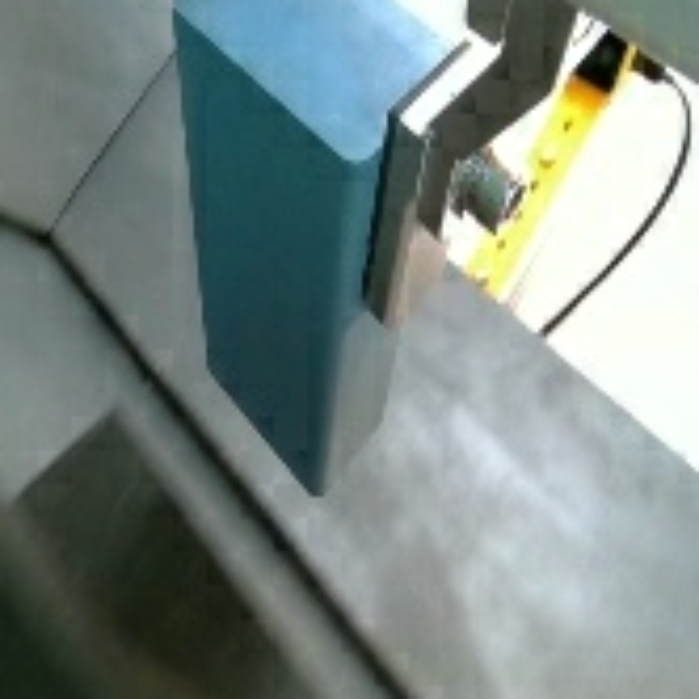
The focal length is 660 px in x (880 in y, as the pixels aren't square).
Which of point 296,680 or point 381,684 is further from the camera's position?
point 381,684

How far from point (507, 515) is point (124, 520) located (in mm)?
215

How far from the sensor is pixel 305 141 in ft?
0.37

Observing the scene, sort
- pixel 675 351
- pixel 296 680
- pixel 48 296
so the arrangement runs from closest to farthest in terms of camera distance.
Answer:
pixel 296 680
pixel 48 296
pixel 675 351

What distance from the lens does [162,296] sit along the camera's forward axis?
1.310 ft

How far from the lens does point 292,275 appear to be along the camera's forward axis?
0.446ft

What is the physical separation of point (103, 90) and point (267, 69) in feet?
1.34

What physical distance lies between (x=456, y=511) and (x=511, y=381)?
84 millimetres

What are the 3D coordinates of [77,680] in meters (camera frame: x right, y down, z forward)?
(-0.038, 0.035, 0.090)

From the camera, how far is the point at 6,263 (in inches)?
14.03

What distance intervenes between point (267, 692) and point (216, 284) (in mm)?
85

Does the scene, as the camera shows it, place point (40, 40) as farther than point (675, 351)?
No

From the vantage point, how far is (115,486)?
0.678 ft

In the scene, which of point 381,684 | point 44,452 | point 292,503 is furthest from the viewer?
point 292,503

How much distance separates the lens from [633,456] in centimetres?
38.8

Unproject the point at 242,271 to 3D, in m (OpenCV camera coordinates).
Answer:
(-0.025, -0.014, 0.150)

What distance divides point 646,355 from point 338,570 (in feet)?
1.40

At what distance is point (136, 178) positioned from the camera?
45.6cm

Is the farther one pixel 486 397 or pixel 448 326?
pixel 448 326

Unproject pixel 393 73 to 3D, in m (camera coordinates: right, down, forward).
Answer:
(0.008, -0.037, 0.117)

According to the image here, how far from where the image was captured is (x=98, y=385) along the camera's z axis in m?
0.33

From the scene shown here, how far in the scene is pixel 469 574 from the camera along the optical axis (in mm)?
332

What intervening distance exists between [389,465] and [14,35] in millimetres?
312
